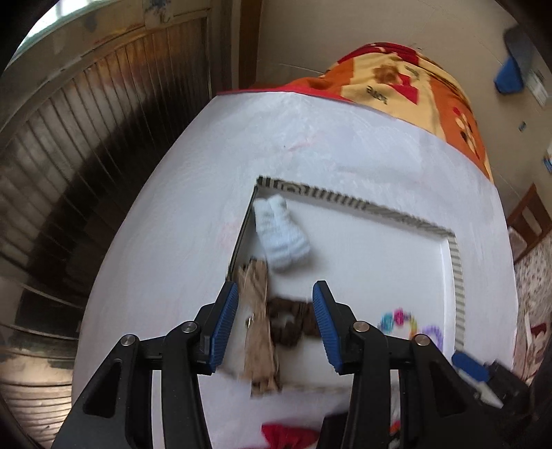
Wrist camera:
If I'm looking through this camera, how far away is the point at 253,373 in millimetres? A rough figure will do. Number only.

146

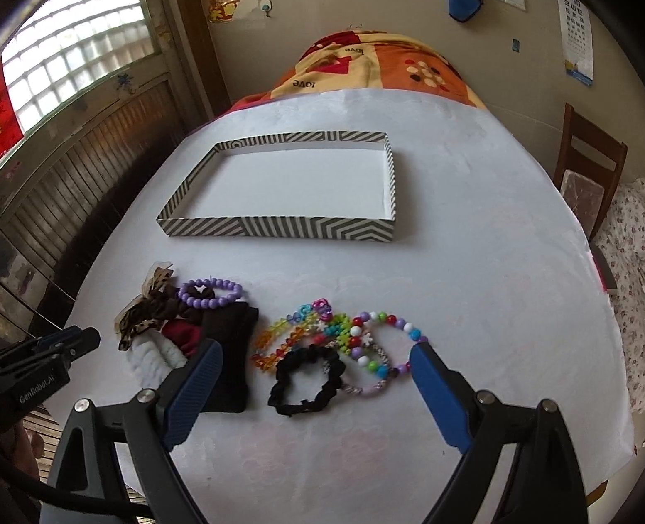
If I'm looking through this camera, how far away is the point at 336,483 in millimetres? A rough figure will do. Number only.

147

